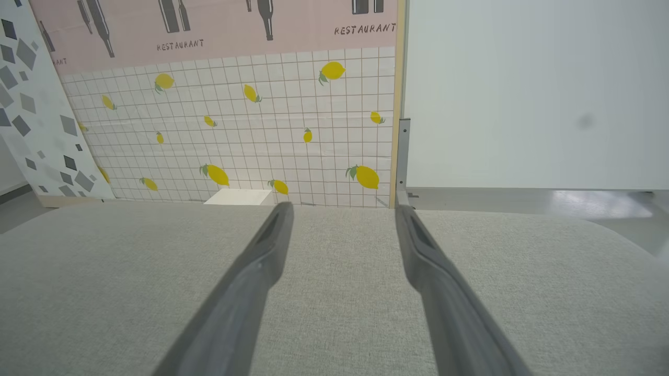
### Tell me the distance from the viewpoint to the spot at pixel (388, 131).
82.3 centimeters

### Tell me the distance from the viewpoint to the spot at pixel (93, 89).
91.3 centimeters

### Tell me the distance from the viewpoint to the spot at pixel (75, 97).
93.8 centimeters

